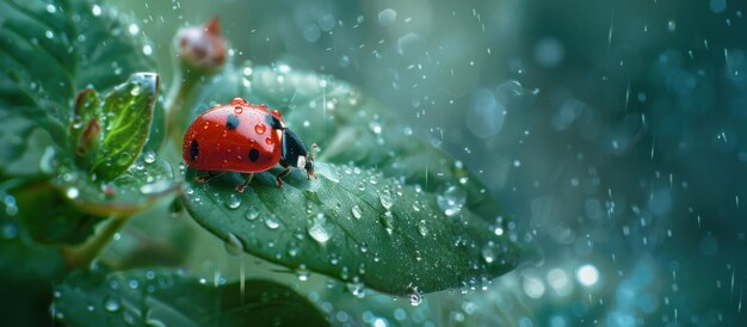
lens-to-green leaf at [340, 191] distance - 0.056 m
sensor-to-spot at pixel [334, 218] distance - 0.053 m
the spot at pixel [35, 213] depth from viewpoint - 0.052 m
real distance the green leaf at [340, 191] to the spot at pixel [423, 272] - 0.006 m
